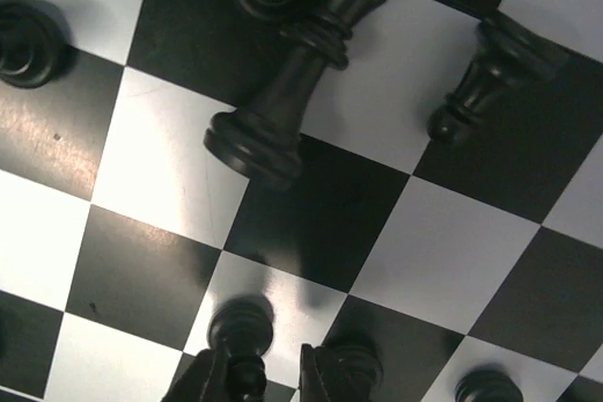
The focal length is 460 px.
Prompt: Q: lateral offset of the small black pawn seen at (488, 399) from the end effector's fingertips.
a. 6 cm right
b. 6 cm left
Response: a

